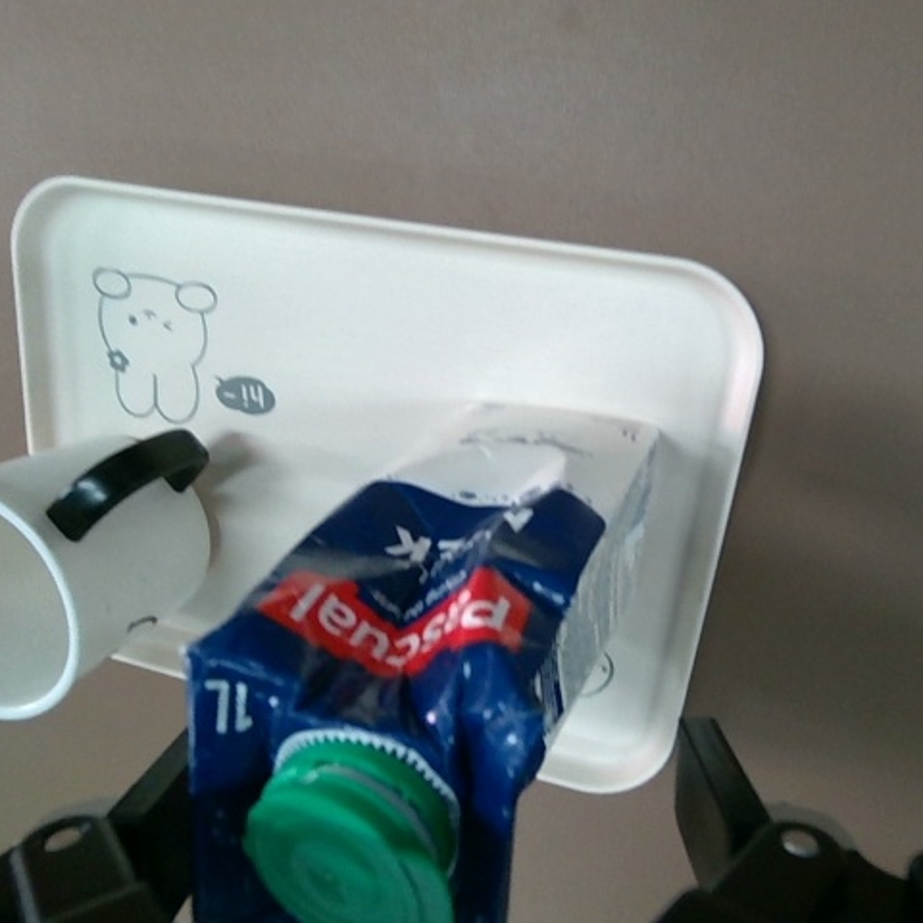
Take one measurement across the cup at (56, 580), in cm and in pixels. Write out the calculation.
True span ~ 8.6 cm
Edges: (29, 456), (78, 675)
Span in the image = sqrt((78 - 29)**2 + (675 - 456)**2) = 224 px
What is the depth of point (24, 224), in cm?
30.6
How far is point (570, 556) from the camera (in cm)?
15.0
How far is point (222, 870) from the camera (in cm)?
11.6
